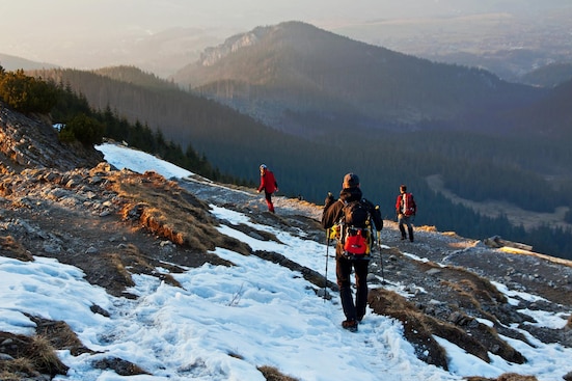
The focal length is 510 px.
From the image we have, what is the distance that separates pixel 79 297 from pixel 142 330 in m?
1.56

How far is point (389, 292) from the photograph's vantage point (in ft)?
42.4

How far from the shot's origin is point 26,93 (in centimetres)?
2844

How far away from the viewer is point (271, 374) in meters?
7.32

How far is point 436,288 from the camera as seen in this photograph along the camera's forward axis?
15.9 m

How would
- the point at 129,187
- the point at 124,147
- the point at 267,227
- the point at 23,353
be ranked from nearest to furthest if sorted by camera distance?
the point at 23,353
the point at 129,187
the point at 267,227
the point at 124,147

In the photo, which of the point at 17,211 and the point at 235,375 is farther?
the point at 17,211

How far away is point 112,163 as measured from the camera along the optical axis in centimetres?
3864

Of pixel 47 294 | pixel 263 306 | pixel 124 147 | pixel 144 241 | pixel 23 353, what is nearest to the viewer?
pixel 23 353

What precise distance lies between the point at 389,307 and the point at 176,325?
5.39 m

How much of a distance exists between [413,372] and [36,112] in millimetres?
28131

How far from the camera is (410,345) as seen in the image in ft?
33.1

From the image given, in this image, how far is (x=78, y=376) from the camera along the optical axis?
6204 millimetres

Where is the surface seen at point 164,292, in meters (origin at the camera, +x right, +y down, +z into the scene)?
(-2.33, 1.95, 9.79)

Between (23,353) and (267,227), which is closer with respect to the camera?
(23,353)

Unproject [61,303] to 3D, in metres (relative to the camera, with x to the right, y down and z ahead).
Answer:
(-3.59, 1.81, 8.13)

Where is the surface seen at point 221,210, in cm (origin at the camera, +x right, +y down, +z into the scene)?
(-291, 89, 2311)

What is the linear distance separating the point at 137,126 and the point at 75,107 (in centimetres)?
1015

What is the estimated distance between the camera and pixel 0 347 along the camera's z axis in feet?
20.8

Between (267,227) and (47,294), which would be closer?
(47,294)

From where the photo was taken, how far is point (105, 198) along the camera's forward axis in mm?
16115

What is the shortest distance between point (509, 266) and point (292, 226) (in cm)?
935

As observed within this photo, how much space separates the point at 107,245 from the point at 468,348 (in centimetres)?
855
